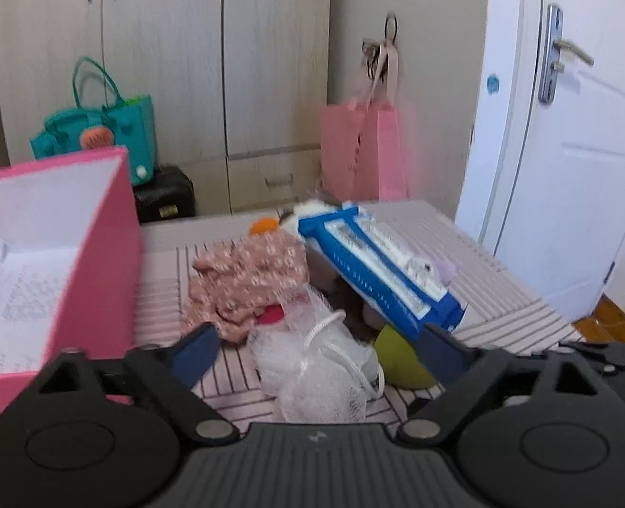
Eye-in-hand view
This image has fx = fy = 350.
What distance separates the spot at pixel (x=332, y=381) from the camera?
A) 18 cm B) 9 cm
A
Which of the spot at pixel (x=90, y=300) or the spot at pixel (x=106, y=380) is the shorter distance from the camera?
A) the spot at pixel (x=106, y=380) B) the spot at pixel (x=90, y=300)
A
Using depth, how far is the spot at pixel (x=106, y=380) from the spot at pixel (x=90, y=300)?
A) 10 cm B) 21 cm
A
